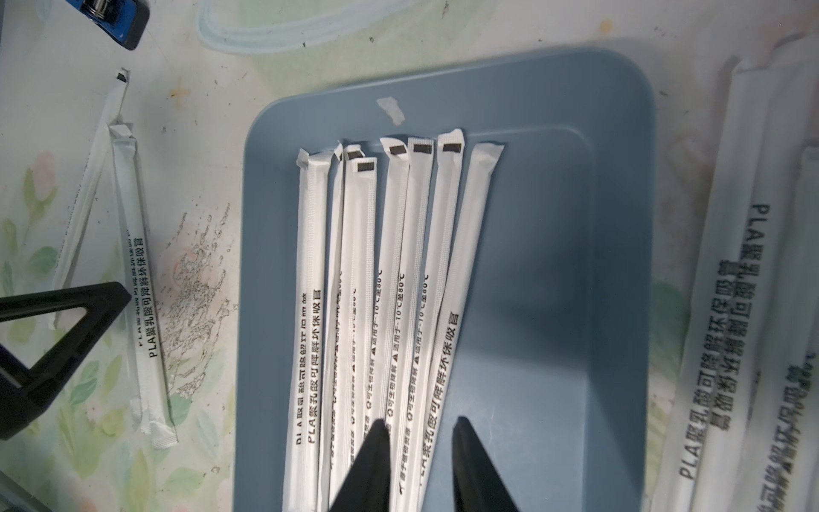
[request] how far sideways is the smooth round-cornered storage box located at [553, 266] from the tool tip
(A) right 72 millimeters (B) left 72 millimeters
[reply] (A) right 72 millimeters
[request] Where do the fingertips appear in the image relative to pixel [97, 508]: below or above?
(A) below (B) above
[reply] (B) above
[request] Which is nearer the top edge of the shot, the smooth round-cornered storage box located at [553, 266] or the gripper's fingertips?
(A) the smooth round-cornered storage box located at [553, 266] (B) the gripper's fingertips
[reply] (A) the smooth round-cornered storage box located at [553, 266]
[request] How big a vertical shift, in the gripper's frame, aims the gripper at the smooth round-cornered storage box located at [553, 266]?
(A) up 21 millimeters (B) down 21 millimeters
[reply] (A) up 21 millimeters
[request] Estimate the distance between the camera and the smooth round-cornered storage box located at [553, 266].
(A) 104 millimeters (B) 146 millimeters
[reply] (B) 146 millimeters
